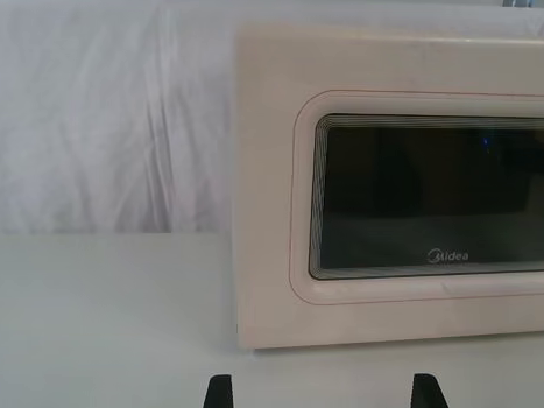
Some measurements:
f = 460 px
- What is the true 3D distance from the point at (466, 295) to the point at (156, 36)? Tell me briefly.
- Measured in 3D, the distance from the point at (466, 295) to the point at (156, 36) is 50.5 cm.
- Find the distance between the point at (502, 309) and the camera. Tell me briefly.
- The point at (502, 309) is at a depth of 37.9 cm.
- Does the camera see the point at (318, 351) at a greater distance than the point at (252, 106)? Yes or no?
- yes
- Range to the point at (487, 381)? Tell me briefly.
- The point at (487, 381) is at a depth of 34.7 cm.
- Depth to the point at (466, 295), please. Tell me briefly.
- The point at (466, 295) has a depth from the camera of 37.0 cm.
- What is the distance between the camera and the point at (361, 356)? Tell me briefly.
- The point at (361, 356) has a depth from the camera of 38.0 cm.
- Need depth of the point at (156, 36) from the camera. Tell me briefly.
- The distance between the lens and the point at (156, 36) is 63.3 cm.
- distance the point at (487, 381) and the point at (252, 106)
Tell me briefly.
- The point at (252, 106) lies at a distance from the point at (487, 381) of about 27.6 cm.
